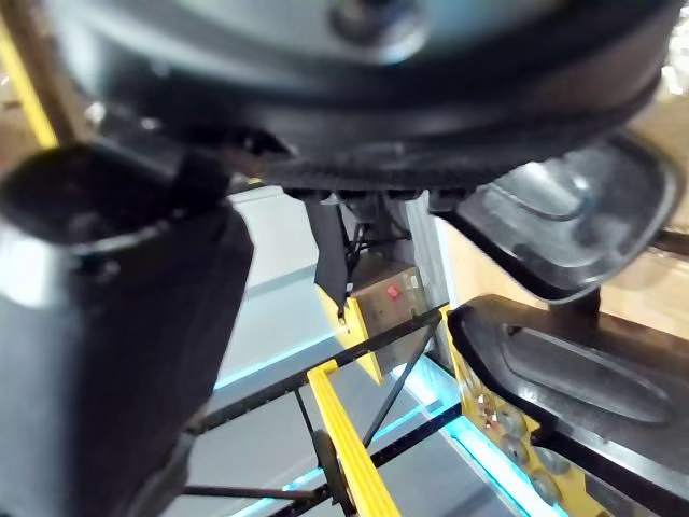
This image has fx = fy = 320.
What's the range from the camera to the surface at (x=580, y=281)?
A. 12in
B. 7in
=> A
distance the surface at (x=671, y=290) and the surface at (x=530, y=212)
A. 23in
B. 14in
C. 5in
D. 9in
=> C
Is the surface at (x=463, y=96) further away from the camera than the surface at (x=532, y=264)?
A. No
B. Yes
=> A
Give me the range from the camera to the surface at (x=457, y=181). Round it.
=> 3in.
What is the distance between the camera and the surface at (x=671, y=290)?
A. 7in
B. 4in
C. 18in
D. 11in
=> D
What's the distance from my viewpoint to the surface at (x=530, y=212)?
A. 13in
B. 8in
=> A
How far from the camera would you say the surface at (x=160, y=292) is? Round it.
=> 2in.
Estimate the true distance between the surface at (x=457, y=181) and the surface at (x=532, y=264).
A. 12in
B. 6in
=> A
